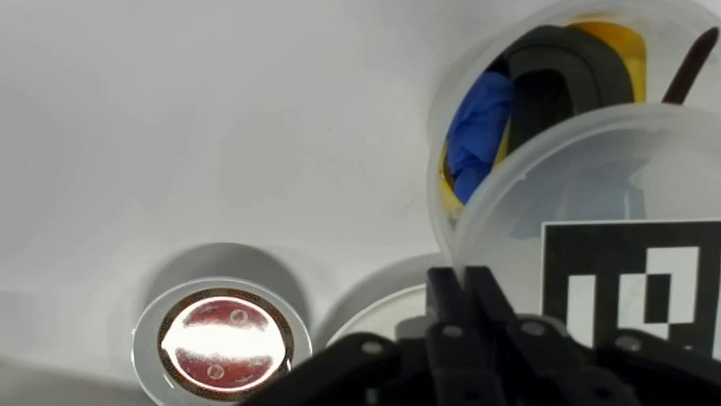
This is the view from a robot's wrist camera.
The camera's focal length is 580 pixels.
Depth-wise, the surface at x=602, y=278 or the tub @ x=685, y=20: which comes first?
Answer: the surface at x=602, y=278
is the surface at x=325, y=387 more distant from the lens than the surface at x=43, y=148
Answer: no
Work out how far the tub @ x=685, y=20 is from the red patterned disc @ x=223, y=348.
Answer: 10.3 inches
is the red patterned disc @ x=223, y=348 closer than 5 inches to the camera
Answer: no
